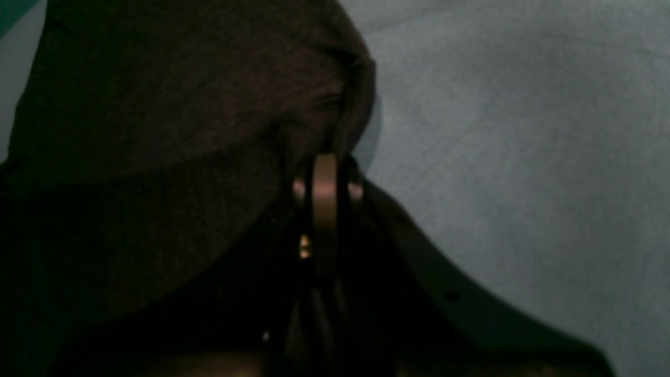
The range from the camera to the spot at pixel (x=665, y=273) is 9.5 cm.
The range from the camera to the spot at pixel (x=668, y=87) is 10.8 cm.
The range from the camera to the spot at pixel (x=662, y=225) is 9.8 cm.
The range from the camera to the spot at pixel (x=658, y=339) is 9.2 cm.
The range from the camera to the spot at pixel (x=665, y=339) is 9.1 cm.
